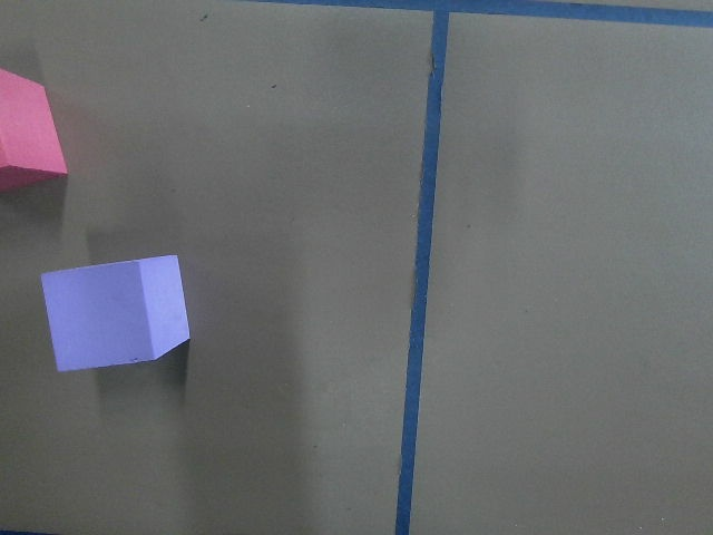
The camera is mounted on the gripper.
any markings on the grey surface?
Blue tape-like lines and small dark specks
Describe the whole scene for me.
A purple block sits on a plain grey surface at the left, with a pink block above it partly cut off by the left edge. Blue strips that look like tape run down the surface and across the top. The area to the right of the long strip is empty.
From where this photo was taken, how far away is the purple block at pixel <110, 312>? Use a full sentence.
The purple block at pixel <110, 312> sits 0.302 m from the camera.
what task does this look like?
Probably picking or moving blocks
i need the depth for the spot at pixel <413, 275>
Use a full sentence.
Looking through the camera, the spot at pixel <413, 275> is about 0.358 m away.
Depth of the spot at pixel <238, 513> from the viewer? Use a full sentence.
From the viewpoint of this photo, the spot at pixel <238, 513> is 0.375 m away.
